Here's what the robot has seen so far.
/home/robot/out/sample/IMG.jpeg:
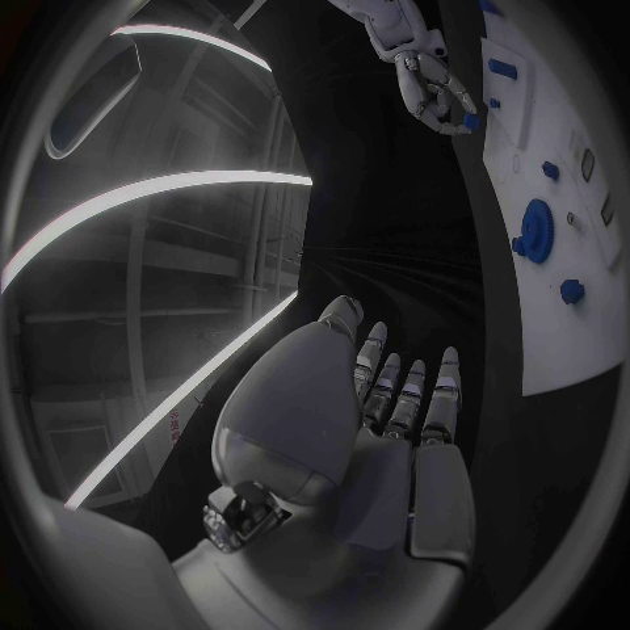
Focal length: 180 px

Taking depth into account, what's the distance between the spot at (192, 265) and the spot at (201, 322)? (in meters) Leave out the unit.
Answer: 0.72
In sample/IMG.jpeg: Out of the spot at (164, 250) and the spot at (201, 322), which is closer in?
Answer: spot at (164, 250)
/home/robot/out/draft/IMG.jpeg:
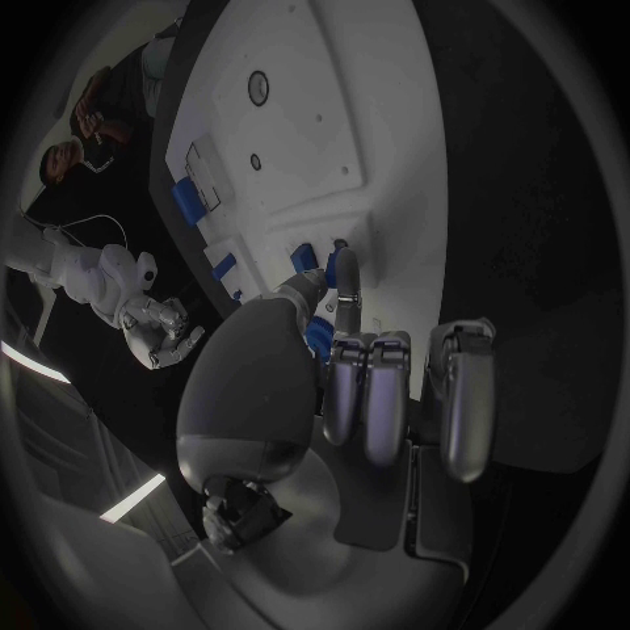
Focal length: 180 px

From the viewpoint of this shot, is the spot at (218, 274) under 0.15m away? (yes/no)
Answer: no
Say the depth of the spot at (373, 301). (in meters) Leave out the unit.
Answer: 0.20
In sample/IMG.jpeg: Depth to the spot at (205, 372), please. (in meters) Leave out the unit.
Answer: 1.45
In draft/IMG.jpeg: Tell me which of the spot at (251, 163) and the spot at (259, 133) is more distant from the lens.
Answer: spot at (251, 163)
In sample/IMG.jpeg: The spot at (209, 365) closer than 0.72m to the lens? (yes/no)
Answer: no
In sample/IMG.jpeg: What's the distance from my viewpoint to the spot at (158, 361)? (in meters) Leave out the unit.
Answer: 1.76
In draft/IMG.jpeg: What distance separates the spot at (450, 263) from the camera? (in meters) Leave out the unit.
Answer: 0.12
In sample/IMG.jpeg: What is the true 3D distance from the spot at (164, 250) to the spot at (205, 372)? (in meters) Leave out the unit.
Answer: 1.16
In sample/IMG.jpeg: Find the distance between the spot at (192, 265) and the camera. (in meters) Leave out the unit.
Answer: 1.75
